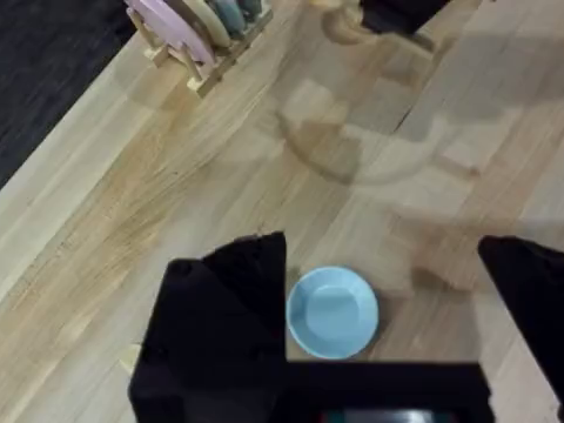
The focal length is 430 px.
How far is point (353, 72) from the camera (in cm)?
44.7
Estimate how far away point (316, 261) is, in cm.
39.5
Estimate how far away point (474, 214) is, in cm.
39.1
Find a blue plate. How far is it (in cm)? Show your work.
Pixel: (330, 309)
Opposite edges: (299, 280), (364, 345)
Apparent size = sqrt((364 - 299)^2 + (345 - 280)^2) = 92 px
Physical size ≈ 7.7 cm
Distance = focal length * physical size / apparent size = 430 * 7.7 / 92 = 36.0 cm
